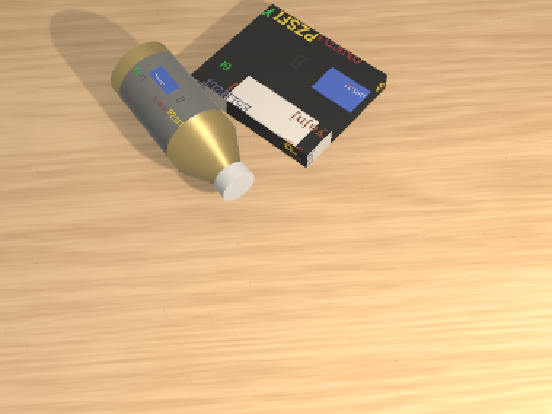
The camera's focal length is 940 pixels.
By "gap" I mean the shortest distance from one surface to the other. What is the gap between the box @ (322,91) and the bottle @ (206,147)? ~7 mm
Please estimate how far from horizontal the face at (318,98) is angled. ~0°
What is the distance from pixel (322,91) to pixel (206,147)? ~129 mm
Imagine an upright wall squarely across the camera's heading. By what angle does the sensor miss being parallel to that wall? ~58°
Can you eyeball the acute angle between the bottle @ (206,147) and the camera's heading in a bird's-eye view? ~38°
